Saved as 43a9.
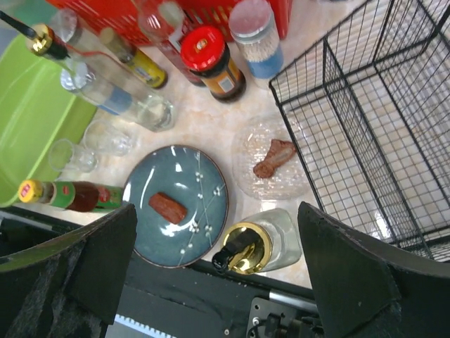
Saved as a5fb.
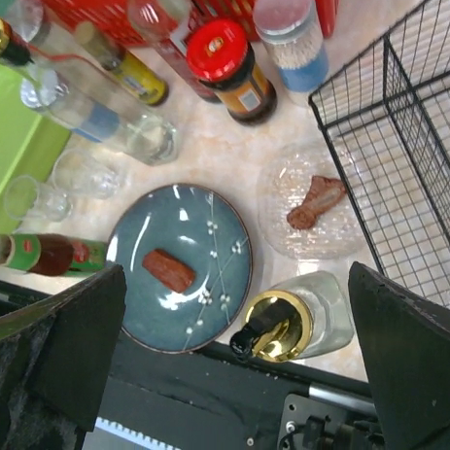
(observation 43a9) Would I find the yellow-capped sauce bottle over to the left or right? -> left
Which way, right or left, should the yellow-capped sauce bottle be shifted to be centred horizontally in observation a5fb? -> right
